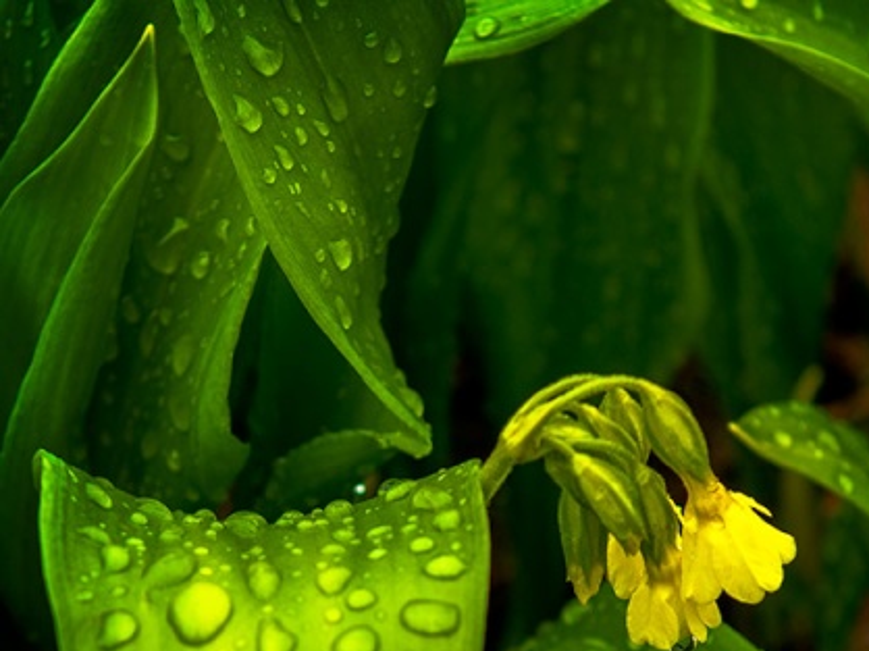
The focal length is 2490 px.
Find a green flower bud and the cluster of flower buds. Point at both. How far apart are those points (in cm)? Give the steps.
Green flower bud: at (581, 548), depth ≈ 29.2 cm
Cluster of flower buds: at (641, 504), depth ≈ 28.1 cm
Gap across the image ≈ 0.8 cm
Depth gap = 29.2 − 28.1 = 1.1 cm
Straight-line distance = √(gap across the image² + depth gap²) = √(0.8² + 1.1²) = 1.4 cm
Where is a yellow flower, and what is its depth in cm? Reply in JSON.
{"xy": [730, 545], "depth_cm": 28.8}
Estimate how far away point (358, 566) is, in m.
0.275
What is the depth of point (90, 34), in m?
0.318
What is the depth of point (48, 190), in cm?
31.8
